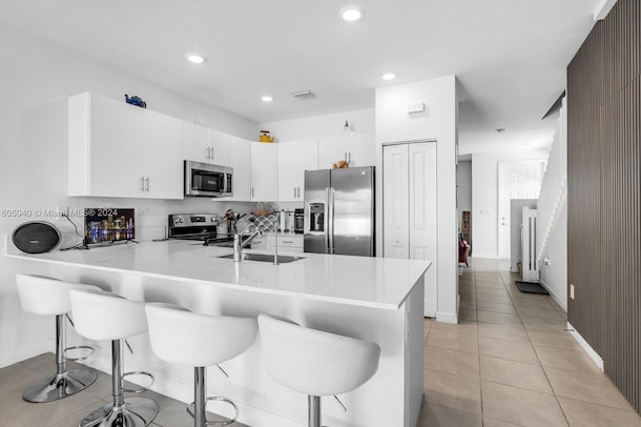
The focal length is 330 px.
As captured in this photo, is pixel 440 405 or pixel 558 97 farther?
pixel 558 97

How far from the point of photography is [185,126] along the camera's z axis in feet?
12.7

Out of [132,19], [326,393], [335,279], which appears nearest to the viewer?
[326,393]

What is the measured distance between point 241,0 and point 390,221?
105 inches

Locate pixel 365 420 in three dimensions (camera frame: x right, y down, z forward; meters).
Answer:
(0.22, 1.02, 1.61)

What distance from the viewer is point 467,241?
9015mm

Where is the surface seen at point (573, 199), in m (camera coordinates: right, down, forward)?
(2.45, -0.14, 3.19)

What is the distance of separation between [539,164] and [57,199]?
9176 millimetres

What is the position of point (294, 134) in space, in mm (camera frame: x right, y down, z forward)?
(-426, -1304, 5377)

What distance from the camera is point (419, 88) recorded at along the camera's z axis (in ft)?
12.3

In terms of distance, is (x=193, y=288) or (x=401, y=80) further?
(x=401, y=80)

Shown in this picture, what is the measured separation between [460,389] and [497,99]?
3.82 meters

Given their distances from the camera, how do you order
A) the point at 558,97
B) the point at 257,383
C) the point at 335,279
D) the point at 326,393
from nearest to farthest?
1. the point at 326,393
2. the point at 335,279
3. the point at 257,383
4. the point at 558,97

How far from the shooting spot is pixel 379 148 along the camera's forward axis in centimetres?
398

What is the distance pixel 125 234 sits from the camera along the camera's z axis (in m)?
3.47

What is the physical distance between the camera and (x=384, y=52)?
3.05 meters

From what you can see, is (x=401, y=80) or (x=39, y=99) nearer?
(x=39, y=99)

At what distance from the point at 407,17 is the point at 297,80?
154cm

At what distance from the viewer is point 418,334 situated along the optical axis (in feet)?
6.25

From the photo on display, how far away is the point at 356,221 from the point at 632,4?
282cm

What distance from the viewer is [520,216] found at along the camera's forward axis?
6.18 meters

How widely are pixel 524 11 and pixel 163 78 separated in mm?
3489

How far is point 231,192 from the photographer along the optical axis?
178 inches
